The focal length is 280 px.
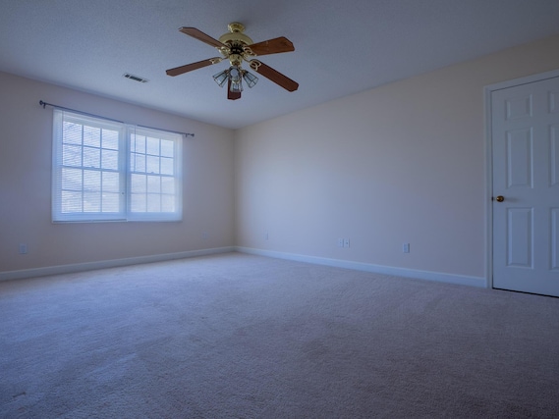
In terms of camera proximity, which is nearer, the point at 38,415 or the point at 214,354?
the point at 38,415

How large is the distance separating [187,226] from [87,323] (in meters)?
3.23

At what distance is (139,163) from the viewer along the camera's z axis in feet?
16.0

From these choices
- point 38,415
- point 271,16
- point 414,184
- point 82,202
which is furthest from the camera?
point 82,202

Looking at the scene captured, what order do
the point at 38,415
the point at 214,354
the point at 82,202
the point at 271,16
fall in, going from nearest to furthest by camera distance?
the point at 38,415, the point at 214,354, the point at 271,16, the point at 82,202

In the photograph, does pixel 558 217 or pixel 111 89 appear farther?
pixel 111 89

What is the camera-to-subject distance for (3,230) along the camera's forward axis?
3699 mm

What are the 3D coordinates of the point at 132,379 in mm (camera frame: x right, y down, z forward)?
(-780, 904, 1508)

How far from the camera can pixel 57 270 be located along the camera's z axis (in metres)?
4.04

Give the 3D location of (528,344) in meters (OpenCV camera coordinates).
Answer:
(1.65, 0.90, 1.75)

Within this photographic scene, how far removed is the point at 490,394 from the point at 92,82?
17.1 ft

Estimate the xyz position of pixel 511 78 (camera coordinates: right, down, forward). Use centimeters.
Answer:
(254, -143, 290)

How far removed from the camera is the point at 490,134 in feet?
9.92

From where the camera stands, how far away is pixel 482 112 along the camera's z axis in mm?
3070

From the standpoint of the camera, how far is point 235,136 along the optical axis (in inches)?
244

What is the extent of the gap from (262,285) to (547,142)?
3.42 m

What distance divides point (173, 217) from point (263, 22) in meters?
3.77

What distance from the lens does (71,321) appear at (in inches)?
91.5

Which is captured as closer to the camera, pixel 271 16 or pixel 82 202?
pixel 271 16

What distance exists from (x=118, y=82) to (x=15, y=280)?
9.54 ft

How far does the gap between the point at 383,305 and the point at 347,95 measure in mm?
3180

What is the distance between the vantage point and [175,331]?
6.88 ft

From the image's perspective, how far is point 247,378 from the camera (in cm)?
148
